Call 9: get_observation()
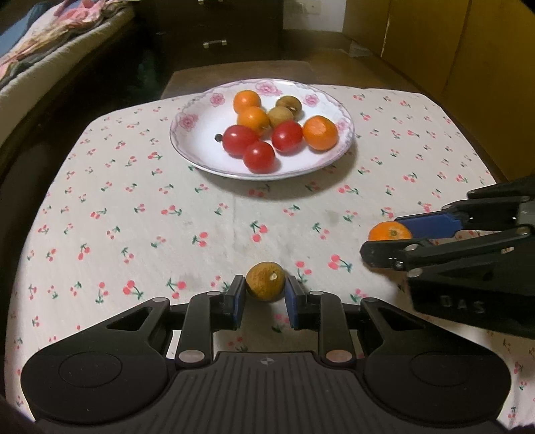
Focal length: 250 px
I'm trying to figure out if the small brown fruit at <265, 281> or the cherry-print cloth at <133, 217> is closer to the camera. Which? the small brown fruit
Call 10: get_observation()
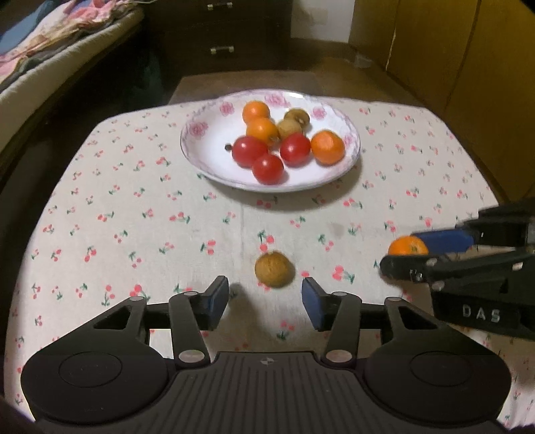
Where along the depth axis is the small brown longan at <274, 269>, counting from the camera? approximately 16.9cm
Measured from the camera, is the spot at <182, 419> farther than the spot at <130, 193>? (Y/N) N
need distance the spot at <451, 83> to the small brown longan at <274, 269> approximately 88.5cm
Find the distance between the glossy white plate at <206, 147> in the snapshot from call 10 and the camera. approximately 25.3cm
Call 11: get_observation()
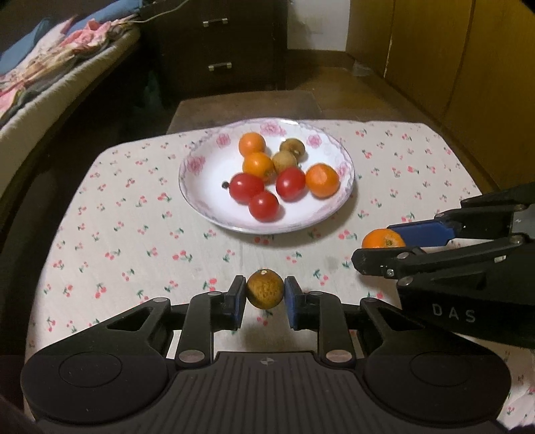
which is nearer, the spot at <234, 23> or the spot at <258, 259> the spot at <258, 259>
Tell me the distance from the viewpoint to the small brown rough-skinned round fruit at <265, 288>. approximately 14.4cm
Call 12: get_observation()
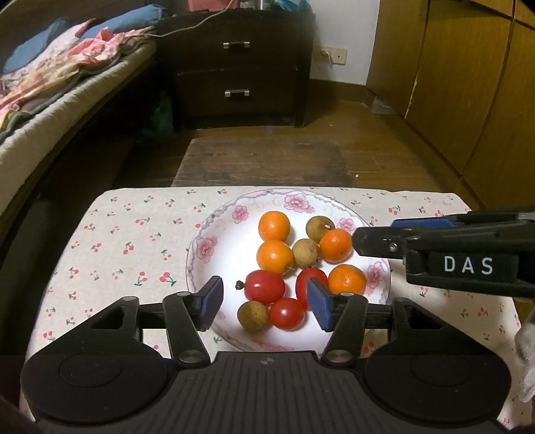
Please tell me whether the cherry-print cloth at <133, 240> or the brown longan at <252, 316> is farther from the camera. the cherry-print cloth
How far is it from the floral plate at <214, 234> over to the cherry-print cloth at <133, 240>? approximately 10.4cm
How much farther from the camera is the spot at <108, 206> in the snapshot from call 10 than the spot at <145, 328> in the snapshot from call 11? 14.7cm
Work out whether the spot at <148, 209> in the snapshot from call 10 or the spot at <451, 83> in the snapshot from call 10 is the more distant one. the spot at <451, 83> in the snapshot from call 10
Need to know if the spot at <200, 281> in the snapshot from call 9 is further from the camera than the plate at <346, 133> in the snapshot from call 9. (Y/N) N
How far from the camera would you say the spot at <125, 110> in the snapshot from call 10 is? approximately 56.1cm
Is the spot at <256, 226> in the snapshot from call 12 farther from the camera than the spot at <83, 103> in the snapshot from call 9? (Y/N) N
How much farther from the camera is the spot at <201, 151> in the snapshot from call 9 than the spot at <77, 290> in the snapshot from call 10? 6.8cm
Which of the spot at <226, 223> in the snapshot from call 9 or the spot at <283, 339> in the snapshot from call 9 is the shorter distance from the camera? the spot at <283, 339> in the snapshot from call 9
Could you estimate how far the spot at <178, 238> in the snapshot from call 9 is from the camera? approximately 19.3cm
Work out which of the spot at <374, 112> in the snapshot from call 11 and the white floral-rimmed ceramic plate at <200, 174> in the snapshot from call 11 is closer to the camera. the white floral-rimmed ceramic plate at <200, 174> in the snapshot from call 11
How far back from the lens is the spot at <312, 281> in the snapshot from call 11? approximately 21.0cm
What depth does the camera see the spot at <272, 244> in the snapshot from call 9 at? approximately 19.2cm
